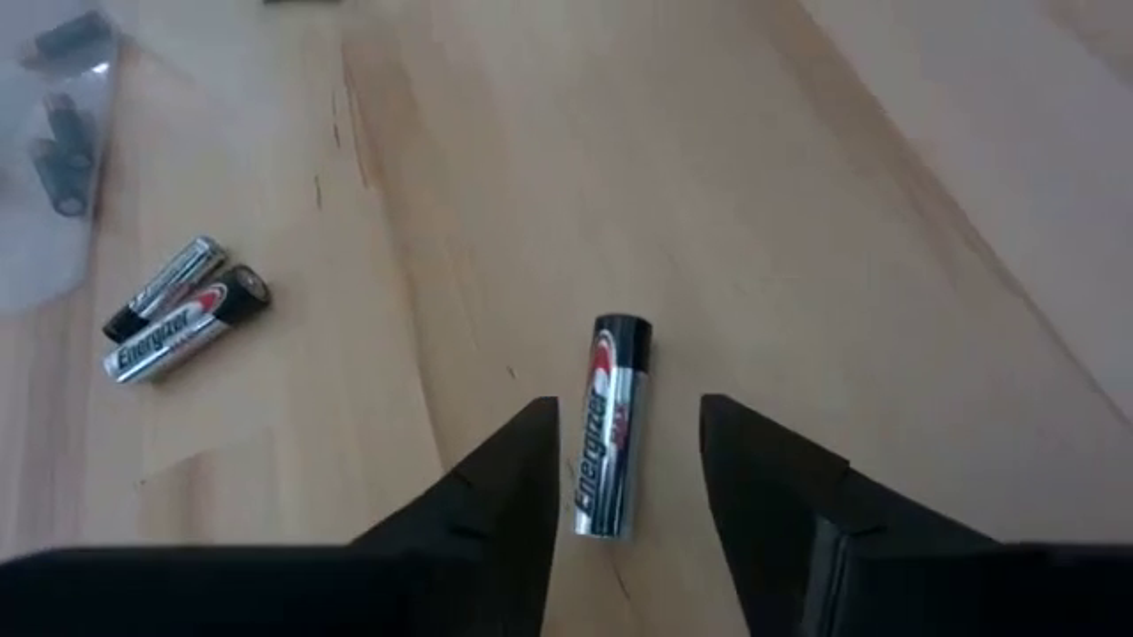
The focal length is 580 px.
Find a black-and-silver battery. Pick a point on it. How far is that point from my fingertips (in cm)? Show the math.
Where the fingertips would meet: at (623, 423), depth ~ 11.0 cm
Black-and-silver battery: at (624, 333), depth ~ 13.4 cm
Forward = object depth - fingertip depth = 13.4 - 11.0 = 2.4 cm
Right of the fingertips ~ 0.2 cm
Down from the fingertips ~ -1.7 cm
Straight-line distance = sqrt(forward**2 + right**2 + down**2) = sqrt(2.4**2 + 0.2**2 + (-1.7)**2) = 2.9 cm
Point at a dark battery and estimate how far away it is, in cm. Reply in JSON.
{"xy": [64, 183], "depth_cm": 21.8}
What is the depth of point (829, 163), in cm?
14.7
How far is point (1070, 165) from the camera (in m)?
0.131
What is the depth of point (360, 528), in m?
0.144
